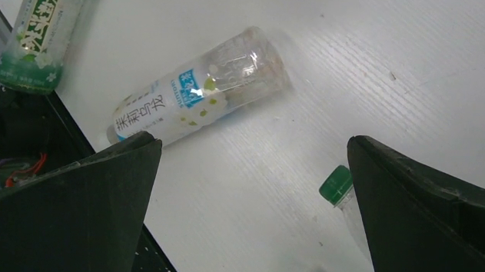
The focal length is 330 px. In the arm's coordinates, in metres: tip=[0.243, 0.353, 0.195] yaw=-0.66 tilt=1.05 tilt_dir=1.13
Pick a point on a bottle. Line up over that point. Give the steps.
Bottle: at (31, 65)
Going straight down, the gripper lands at: (322, 141)
Gap right in the picture ≈ -0.330 m
Gap up in the picture ≈ 0.088 m
Picture right, in the arm's axes = (cos(yaw), sin(yaw)) = (cos(-0.66), sin(-0.66)) = (0.790, -0.613)
Picture up, in the arm's axes = (-sin(yaw), cos(yaw)) = (0.613, 0.790)
Move = gap right * picture right + gap up * picture up = -0.330 * (0.790, -0.613) + 0.088 * (0.613, 0.790) = (-0.207, 0.272) m
Goal = tip + move = (0.243, 0.353) + (-0.207, 0.272) = (0.036, 0.625) m
Length of the move = sqrt((-0.207)^2 + 0.272^2) = 0.342 m
Lined up before the move (within 0.02 m)? 0.342 >= 0.02, so no
